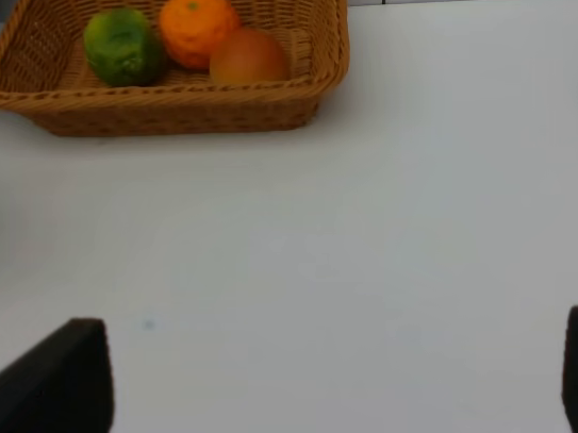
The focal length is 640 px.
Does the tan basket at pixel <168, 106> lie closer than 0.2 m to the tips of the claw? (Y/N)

N

